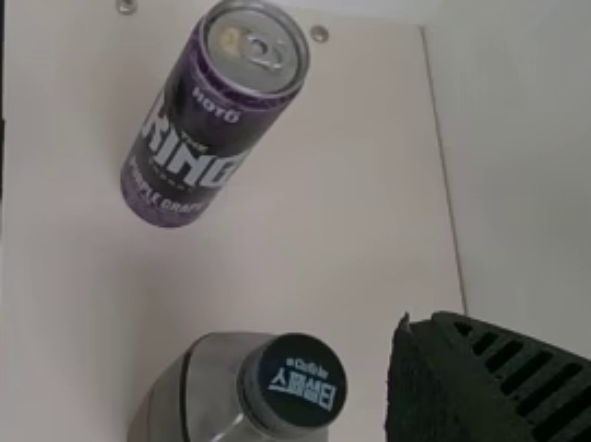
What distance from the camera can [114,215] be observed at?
1.668ft

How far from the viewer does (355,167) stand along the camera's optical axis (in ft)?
1.955

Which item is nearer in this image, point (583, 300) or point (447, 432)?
point (447, 432)

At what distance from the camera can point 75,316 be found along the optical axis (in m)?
0.473

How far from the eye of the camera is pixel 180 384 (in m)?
0.369

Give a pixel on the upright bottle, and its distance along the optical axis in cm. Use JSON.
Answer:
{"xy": [213, 427], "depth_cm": 34.8}

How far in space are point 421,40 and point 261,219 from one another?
209mm

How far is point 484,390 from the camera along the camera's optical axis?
94 mm

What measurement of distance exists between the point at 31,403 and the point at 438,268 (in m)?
0.284

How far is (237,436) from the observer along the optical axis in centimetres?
34.4

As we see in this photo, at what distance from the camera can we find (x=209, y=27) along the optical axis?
0.402 meters

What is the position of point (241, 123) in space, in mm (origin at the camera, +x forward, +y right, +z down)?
(414, -26, -46)

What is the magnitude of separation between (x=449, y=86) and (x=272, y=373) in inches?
14.13

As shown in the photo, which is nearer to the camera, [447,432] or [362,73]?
[447,432]

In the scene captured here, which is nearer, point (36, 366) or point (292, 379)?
point (292, 379)

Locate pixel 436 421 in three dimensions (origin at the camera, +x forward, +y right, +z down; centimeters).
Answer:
(9.7, 1.5, 2.2)

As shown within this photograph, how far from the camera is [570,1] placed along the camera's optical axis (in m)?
0.535

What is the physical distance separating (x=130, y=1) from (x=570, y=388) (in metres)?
0.528
